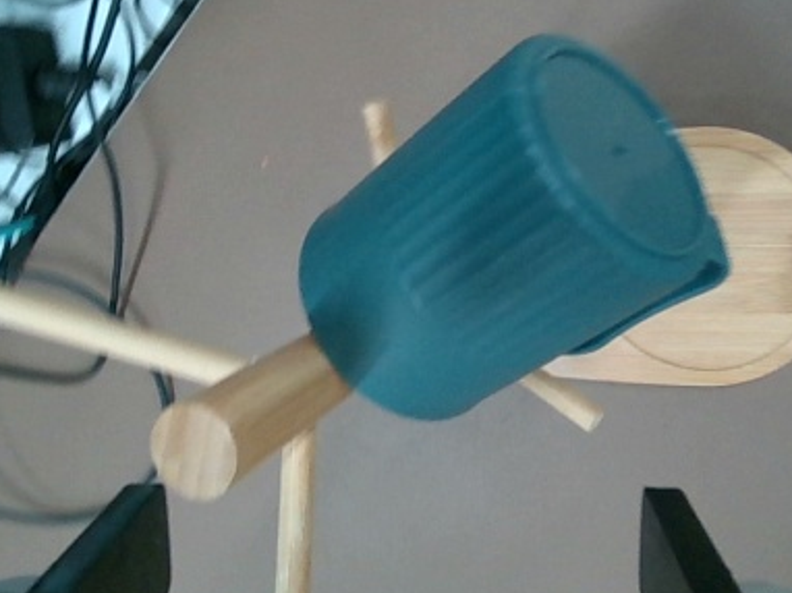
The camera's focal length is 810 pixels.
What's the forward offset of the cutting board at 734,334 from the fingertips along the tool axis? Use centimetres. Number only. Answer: 25.7
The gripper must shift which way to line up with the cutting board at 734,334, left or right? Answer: right
